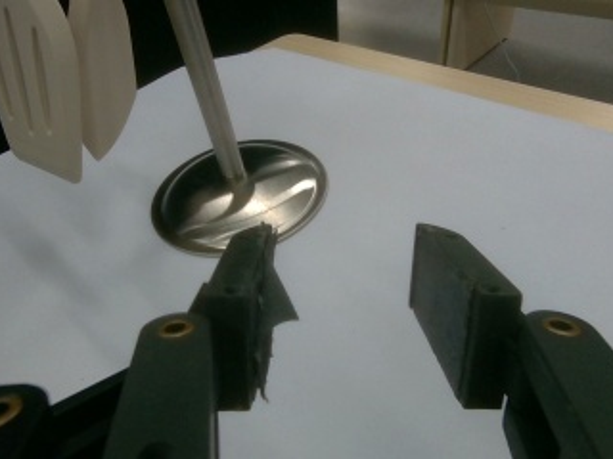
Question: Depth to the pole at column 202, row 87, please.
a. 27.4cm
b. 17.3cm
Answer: a

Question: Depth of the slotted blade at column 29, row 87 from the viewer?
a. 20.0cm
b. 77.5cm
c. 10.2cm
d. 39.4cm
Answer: a

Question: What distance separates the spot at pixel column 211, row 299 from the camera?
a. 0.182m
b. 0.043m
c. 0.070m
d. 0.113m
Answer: c

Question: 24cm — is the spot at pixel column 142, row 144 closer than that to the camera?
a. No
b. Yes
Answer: a

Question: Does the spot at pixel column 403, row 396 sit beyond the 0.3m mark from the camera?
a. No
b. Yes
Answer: a

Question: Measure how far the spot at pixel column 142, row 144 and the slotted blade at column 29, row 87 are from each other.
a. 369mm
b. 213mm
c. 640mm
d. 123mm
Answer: b

